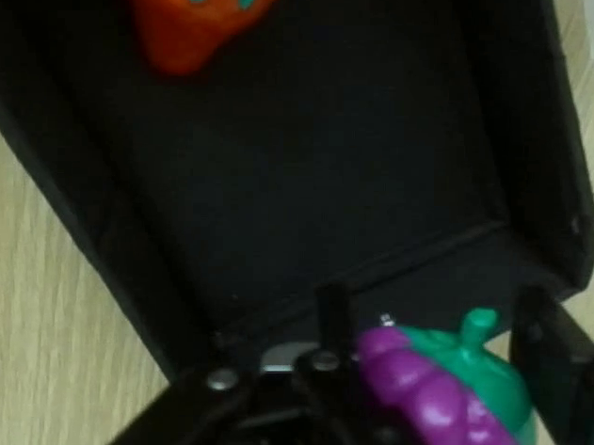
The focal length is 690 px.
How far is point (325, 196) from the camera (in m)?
0.258
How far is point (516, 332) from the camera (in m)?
0.172
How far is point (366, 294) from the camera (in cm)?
27.1
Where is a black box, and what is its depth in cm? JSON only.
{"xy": [357, 160], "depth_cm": 25.4}
